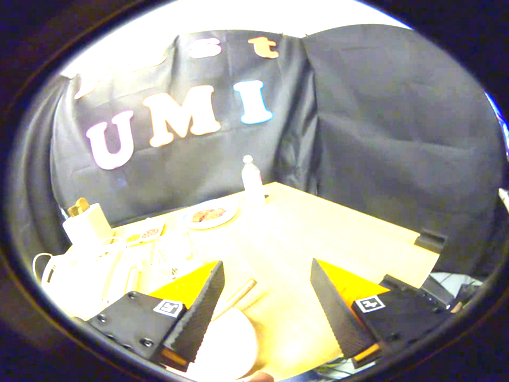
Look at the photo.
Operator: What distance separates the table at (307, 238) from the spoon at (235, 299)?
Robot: 24.7 centimeters
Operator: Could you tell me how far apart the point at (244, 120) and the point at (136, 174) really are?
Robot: 66.3 centimeters
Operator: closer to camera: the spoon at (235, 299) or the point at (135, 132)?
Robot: the spoon at (235, 299)
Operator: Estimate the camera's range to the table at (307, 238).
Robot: 38.2 centimeters
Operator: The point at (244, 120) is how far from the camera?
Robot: 89.5 centimeters
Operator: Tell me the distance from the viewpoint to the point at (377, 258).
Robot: 25.8 centimeters
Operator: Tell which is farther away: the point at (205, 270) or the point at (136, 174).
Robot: the point at (136, 174)
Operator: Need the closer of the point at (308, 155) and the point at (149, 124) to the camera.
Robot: the point at (149, 124)
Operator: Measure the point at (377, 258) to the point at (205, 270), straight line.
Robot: 32.6 centimeters
